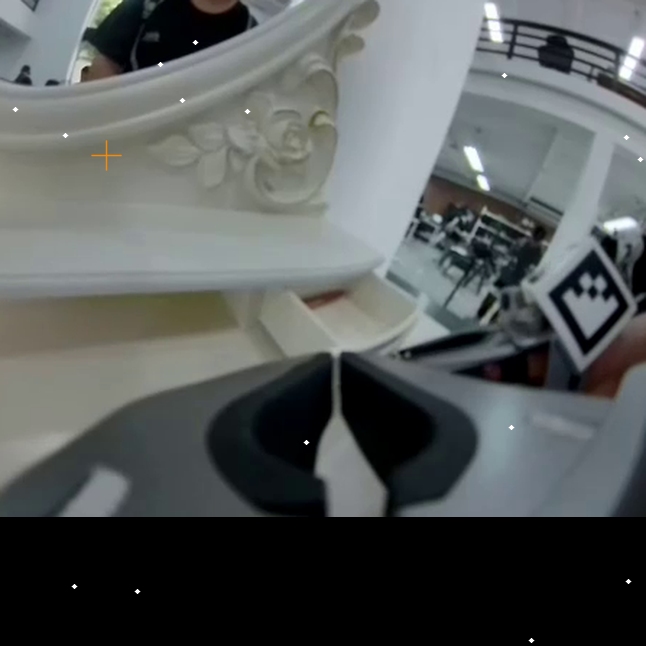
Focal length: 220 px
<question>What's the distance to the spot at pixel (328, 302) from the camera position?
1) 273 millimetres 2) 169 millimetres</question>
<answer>1)</answer>
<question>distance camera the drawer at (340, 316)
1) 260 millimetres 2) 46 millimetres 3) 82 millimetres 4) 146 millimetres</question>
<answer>1)</answer>
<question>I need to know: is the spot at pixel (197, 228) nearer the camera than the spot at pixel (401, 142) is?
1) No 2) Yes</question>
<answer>2)</answer>
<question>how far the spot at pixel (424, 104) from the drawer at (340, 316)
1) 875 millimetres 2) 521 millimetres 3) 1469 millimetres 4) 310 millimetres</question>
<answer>2)</answer>
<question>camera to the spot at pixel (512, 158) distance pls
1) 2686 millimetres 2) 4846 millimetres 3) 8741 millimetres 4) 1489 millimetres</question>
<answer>1)</answer>
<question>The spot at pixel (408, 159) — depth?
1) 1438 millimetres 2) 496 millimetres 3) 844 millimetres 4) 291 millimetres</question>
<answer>2)</answer>
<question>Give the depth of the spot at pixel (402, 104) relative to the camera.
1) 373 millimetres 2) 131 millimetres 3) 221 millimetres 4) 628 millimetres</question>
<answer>1)</answer>
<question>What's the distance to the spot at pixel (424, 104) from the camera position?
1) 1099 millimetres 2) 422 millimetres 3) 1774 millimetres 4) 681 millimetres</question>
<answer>2)</answer>
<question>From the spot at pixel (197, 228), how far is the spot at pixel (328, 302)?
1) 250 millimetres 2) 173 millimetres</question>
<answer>2)</answer>
